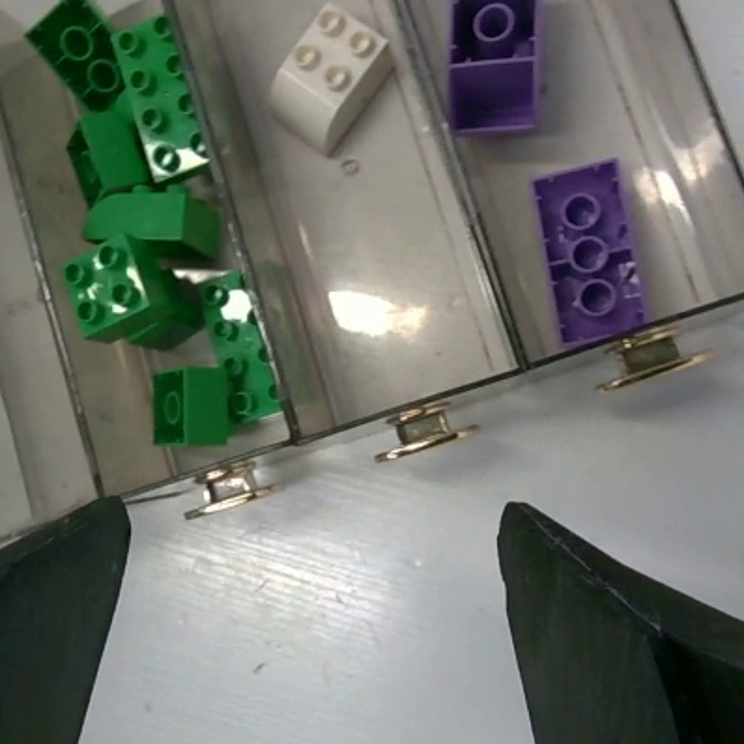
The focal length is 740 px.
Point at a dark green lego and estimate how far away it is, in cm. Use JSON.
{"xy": [70, 38], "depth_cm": 31.3}
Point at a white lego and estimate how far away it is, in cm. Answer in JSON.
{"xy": [341, 62], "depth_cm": 29.0}
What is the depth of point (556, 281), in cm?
27.3
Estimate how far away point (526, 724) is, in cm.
29.1
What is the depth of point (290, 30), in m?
0.317
